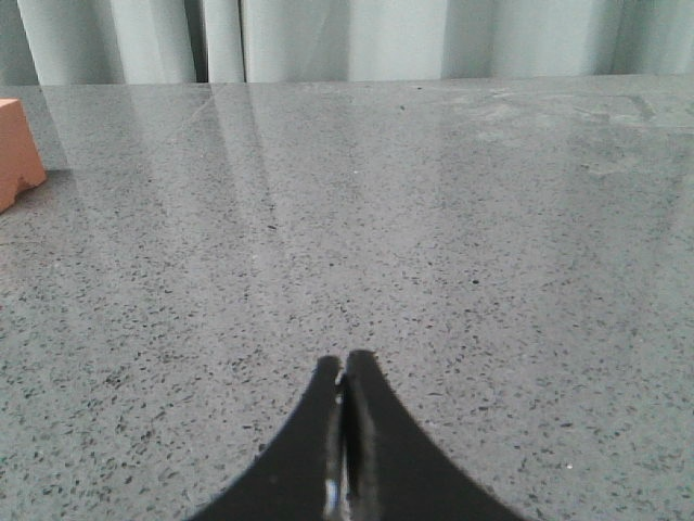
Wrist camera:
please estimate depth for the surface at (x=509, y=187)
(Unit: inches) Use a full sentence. The distance between the lens and the surface at (x=509, y=187) is 14.5 inches.
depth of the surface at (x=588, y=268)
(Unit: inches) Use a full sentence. The distance from the camera to the surface at (x=588, y=268) is 11.0 inches.
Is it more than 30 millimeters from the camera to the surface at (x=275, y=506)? Yes
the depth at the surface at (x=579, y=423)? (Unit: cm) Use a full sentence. The distance between the lens and the surface at (x=579, y=423) is 19.3 centimeters.
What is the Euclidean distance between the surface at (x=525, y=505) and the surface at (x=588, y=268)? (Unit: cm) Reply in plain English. Straight-line distance, the surface at (x=525, y=505) to the surface at (x=588, y=268): 14.9 centimeters.
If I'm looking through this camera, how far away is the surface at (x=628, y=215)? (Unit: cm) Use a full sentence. The estimated depth of the surface at (x=628, y=215) from the camera is 32.7 centimeters.
